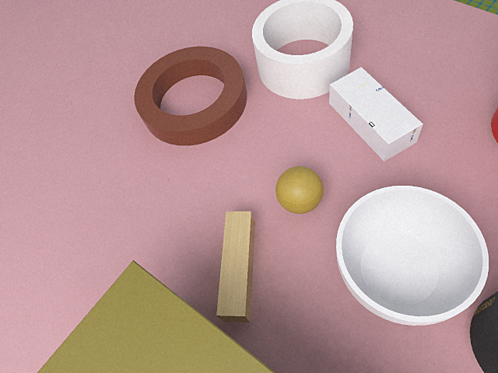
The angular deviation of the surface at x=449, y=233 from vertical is 22°.
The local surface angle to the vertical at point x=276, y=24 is 0°.
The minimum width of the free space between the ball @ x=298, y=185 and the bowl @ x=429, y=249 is 3 centimeters.
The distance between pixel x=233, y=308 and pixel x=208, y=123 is 17 centimeters.
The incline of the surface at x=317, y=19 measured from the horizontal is 90°.
